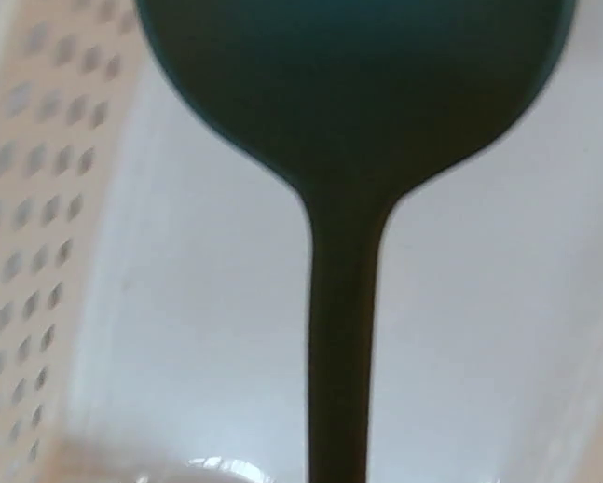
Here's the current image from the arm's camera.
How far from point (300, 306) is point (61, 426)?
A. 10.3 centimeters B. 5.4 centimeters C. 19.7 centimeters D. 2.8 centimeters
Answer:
A
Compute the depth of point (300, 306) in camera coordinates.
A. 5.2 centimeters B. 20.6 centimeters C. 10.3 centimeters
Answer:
B
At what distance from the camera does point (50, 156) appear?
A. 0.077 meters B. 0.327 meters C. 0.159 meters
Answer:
C
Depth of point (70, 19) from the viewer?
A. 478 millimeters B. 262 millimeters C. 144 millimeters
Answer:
C
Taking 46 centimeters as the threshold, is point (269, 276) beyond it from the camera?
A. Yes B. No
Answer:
B
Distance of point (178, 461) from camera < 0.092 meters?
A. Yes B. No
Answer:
B
